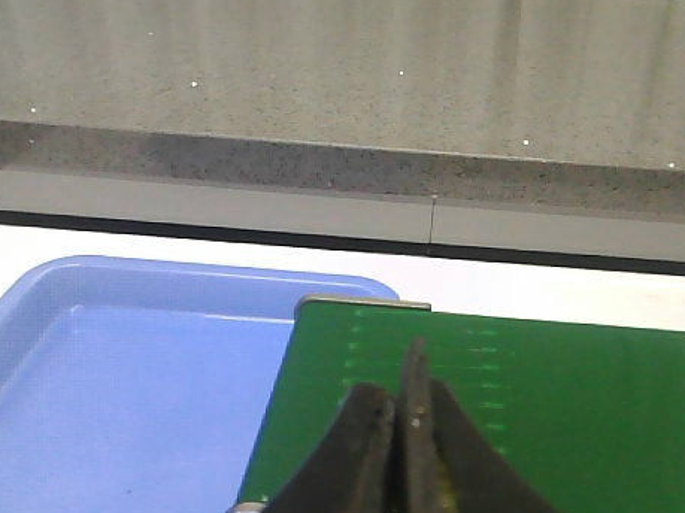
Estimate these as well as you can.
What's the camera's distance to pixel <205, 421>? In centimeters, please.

44.4cm

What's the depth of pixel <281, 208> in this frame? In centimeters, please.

61.0cm

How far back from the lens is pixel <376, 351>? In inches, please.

15.7in

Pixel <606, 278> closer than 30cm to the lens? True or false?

false

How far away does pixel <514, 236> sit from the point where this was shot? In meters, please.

0.596m

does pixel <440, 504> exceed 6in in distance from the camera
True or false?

false

